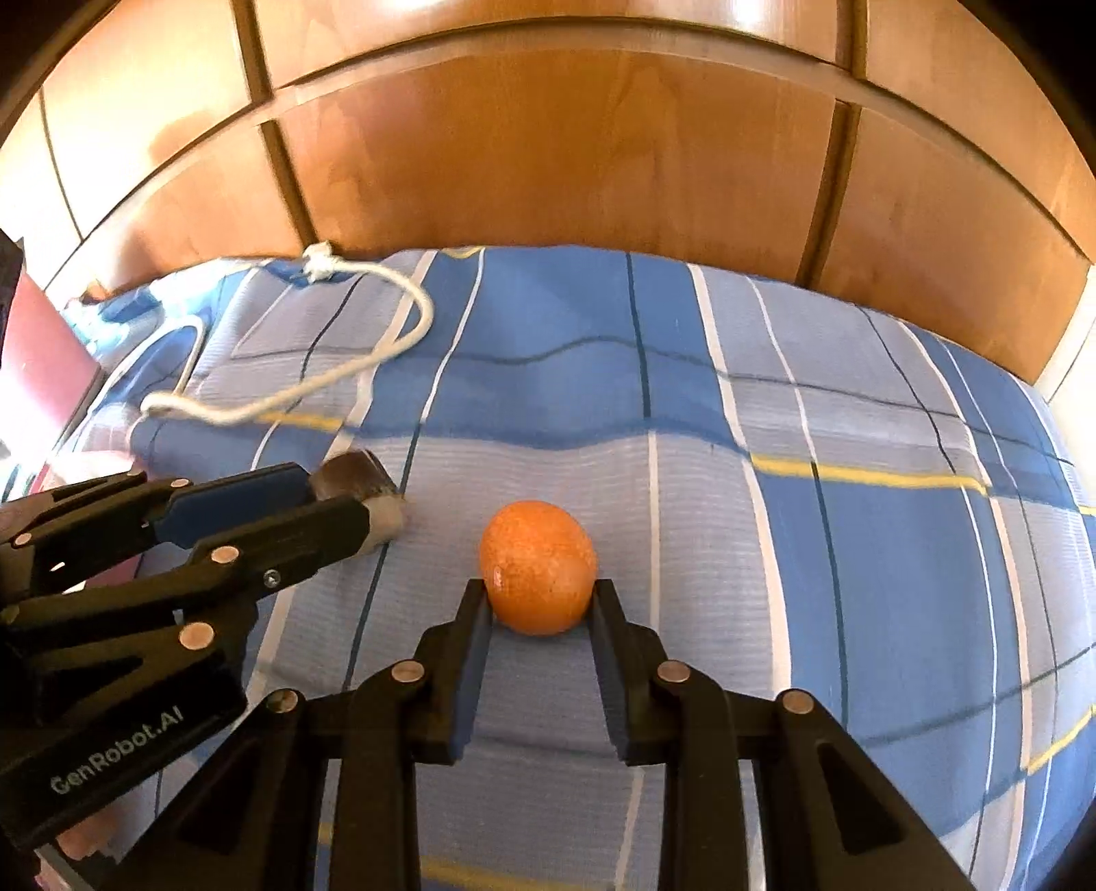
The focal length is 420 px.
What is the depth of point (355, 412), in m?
0.17
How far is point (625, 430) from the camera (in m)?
0.15
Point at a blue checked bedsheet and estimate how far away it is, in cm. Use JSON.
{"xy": [831, 502], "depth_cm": 13.7}
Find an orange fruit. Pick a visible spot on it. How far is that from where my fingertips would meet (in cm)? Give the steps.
Where the fingertips would meet: at (542, 594), depth ≈ 12.9 cm
Orange fruit: at (538, 561), depth ≈ 10.7 cm
Ahead = object depth - fingertip depth = 10.7 - 12.9 = -2.2 cm
Right of the fingertips ≈ -0.1 cm
Down from the fingertips ≈ -1.5 cm
Distance = sqrt(ahead^2 + right^2 + down^2) = sqrt((-2.2)^2 + (-0.1)^2 + (-1.5)^2) = 2.7 cm
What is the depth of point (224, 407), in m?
0.18
